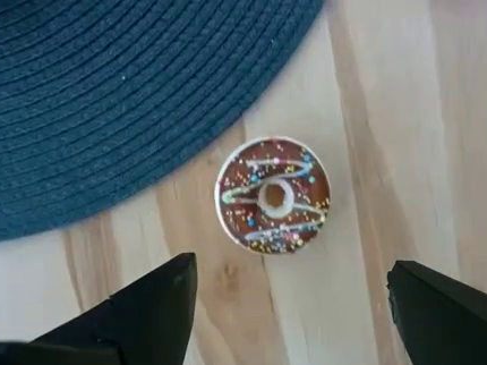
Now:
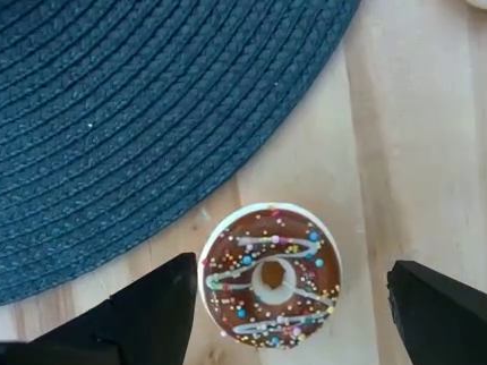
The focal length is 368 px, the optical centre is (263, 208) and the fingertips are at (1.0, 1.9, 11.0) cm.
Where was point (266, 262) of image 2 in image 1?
[269, 184]
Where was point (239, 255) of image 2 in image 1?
[248, 174]
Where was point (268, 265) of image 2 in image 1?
[271, 188]
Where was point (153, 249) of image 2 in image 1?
[177, 182]
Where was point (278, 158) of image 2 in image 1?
[275, 102]
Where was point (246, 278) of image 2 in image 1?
[254, 194]
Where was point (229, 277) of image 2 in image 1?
[240, 192]
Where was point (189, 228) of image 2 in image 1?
[205, 163]
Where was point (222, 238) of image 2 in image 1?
[234, 162]
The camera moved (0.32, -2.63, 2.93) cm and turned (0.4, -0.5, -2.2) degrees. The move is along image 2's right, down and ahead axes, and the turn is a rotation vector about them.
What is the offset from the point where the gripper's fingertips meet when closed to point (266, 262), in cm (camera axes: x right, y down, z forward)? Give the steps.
Match in image 1: (269, 184)
Lens distortion: small
With the camera's turn undone = (269, 184) rotated by (-0.4, 0.5, 2.2) degrees = (273, 187)
Shift in y = 187 - 262 = -75 px
Pixels from centre = 187 - 208 = -21 px
Depth = (focal length * move down - pixels from centre * move ahead) / shift = (368 * (-2.63) - (-21) * 2.93) / (-75) = (-967.84 - (-61.53)) / (-75) = -906.31 / (-75) = 12.1 cm
Right of the camera = (x - centre x) * depth / focal length = (266 - 263) * 12.1 / 368 = 0.1 cm
Down from the camera = (y - centre y) * depth / focal length = (262 - 208) * 12.1 / 368 = 1.8 cm
From the fingertips = (right, down, depth) - fingertips = (0.1, 1.8, 12.1) - (1.0, 1.9, 11.0) = (-0.9, -0.1, 1.1) cm
Between the fingers? maybe
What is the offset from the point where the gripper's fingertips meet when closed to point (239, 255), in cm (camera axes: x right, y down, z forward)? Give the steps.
Match in image 1: (248, 174)
Lens distortion: small
With the camera's turn undone = (248, 174) rotated by (-0.4, 0.5, 2.2) degrees = (252, 176)
Shift in y = 176 - 255 = -79 px
Pixels from centre = 176 - 208 = -32 px
Depth = (focal length * move down - pixels from centre * move ahead) / shift = (368 * (-2.63) - (-32) * 2.93) / (-79) = (-967.84 - (-93.76)) / (-79) = -874.08 / (-79) = 11.1 cm
Right of the camera = (x - centre x) * depth / focal length = (239 - 263) * 11.1 / 368 = -0.7 cm
Down from the camera = (y - centre y) * depth / focal length = (255 - 208) * 11.1 / 368 = 1.4 cm
From the fingertips = (right, down, depth) - fingertips = (-0.7, 1.4, 11.1) - (1.0, 1.9, 11.0) = (-1.7, -0.5, 0.1) cm
Between the fingers? yes
